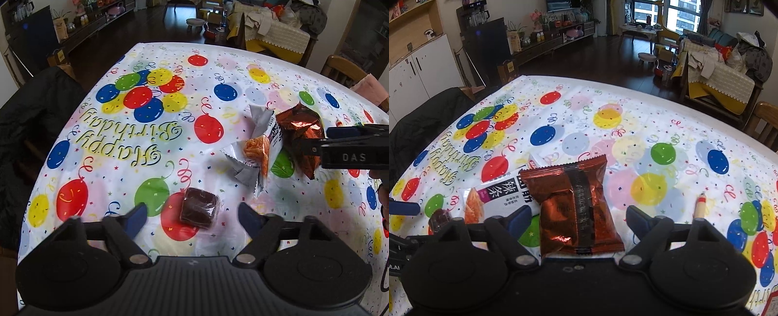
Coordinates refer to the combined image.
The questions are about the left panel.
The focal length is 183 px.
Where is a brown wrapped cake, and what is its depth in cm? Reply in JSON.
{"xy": [199, 207], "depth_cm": 15.9}
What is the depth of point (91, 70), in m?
1.509
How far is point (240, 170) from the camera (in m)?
0.184
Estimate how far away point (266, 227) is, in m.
0.084
